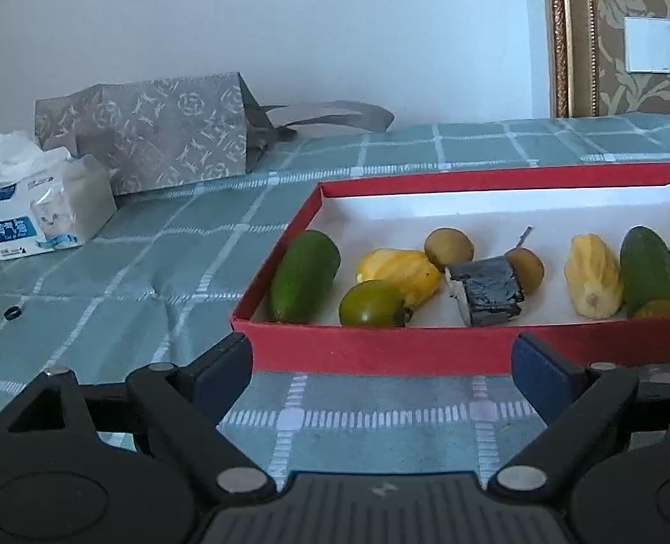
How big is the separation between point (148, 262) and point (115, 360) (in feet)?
0.417

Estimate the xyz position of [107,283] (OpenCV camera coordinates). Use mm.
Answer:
(-186, 12, 360)

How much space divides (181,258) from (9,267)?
0.224 metres

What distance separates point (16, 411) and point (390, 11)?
0.764m

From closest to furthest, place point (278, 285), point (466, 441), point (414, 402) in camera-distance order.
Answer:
point (466, 441)
point (414, 402)
point (278, 285)

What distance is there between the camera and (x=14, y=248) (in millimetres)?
432

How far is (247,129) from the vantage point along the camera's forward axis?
52.5 centimetres

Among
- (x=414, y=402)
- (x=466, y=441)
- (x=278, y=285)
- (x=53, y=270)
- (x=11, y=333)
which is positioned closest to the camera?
(x=466, y=441)

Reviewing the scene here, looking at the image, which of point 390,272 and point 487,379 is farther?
point 390,272

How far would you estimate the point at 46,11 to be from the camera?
2.365ft

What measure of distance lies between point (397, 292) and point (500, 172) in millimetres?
170

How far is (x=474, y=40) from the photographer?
27.03 inches

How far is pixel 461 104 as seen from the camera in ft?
2.435

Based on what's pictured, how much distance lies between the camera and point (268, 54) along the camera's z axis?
2.419ft

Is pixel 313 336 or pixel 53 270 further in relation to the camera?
pixel 53 270

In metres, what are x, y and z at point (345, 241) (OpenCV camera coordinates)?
(0.008, -0.022, 0.355)

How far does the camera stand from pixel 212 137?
1.676ft

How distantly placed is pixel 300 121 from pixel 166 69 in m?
0.336

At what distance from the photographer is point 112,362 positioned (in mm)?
269

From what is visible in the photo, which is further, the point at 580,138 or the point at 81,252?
the point at 580,138

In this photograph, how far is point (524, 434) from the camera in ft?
0.607

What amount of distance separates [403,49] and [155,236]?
20.26 inches

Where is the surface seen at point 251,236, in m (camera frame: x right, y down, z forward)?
(-0.070, -0.029, 0.393)
